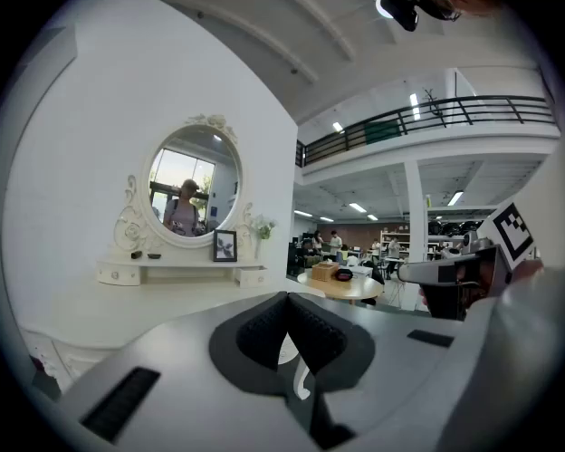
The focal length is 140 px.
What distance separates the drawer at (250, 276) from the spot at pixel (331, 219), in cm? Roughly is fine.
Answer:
approx. 526 centimeters
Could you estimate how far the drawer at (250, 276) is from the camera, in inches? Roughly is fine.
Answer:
approx. 22 inches
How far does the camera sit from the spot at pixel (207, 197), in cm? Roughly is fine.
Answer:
approx. 64 centimeters
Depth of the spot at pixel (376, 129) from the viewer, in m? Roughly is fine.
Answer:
approx. 2.40 meters
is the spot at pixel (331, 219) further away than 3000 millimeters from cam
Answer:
yes
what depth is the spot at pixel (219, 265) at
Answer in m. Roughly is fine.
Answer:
approx. 0.54 meters
